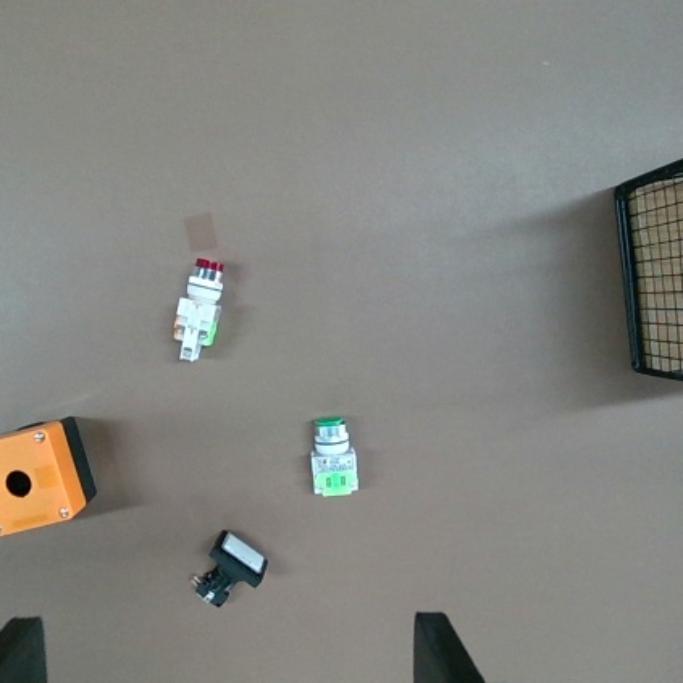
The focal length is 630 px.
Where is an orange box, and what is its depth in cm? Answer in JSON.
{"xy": [33, 475], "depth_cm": 49.4}
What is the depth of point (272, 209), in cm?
52.5
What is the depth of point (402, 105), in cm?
51.0
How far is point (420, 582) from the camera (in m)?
0.566
